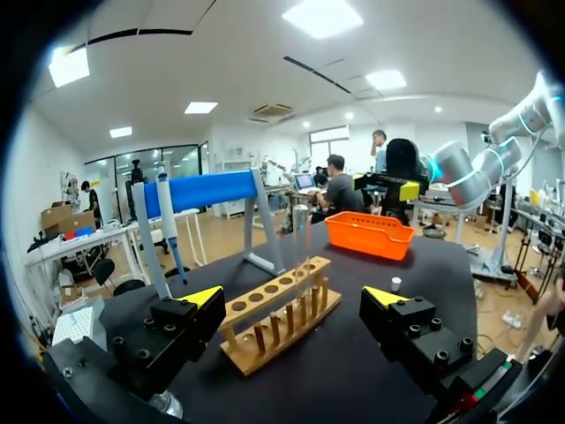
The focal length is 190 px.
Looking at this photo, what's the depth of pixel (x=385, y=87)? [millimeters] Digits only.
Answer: 2370
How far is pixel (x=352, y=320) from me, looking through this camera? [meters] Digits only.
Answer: 0.297
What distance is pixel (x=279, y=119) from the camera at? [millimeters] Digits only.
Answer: 4611
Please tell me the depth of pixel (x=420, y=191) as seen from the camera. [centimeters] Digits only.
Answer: 25.6
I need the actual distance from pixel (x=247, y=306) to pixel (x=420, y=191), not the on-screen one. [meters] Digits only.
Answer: 0.322
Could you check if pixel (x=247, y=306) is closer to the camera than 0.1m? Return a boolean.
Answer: False
